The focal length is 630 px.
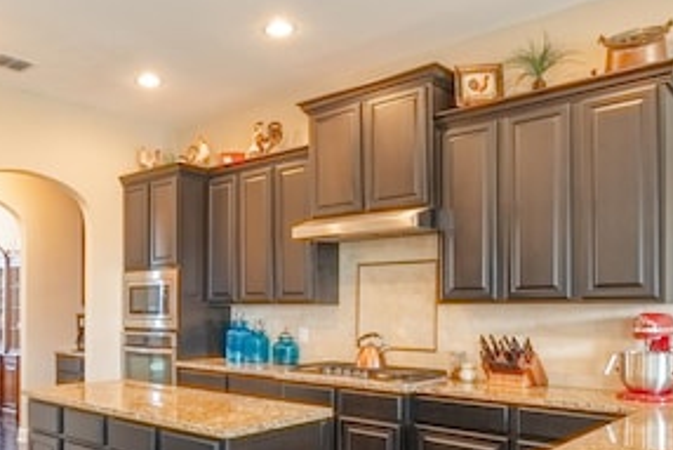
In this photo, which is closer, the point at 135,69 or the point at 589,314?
the point at 589,314

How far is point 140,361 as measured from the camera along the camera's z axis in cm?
497

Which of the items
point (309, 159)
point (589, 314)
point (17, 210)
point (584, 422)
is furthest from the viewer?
point (17, 210)

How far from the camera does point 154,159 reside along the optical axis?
17.7 feet

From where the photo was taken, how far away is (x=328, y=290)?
459cm

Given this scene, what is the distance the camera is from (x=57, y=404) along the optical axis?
2.70 meters

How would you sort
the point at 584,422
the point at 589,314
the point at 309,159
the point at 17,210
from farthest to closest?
the point at 17,210 > the point at 309,159 > the point at 589,314 > the point at 584,422

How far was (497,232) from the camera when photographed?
12.1 ft

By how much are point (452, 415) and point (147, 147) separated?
12.3 feet

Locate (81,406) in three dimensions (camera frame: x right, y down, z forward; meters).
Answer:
(-1.14, 0.81, 2.58)

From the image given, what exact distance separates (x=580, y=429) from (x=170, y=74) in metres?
3.45

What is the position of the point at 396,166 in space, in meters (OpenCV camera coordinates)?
(0.31, -0.33, 3.98)

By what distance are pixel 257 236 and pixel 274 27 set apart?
154cm

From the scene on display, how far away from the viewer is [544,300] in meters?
3.54

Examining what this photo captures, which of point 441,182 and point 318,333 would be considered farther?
point 318,333

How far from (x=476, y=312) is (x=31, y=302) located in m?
4.79

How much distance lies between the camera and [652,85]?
3.35 metres

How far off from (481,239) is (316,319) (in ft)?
5.06

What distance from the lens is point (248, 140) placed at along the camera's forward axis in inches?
213

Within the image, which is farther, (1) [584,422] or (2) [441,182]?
(2) [441,182]

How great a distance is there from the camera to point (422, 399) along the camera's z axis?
3537 millimetres

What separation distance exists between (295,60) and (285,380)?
218 cm

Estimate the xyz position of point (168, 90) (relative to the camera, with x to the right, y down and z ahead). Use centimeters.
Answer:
(-137, -106, 498)
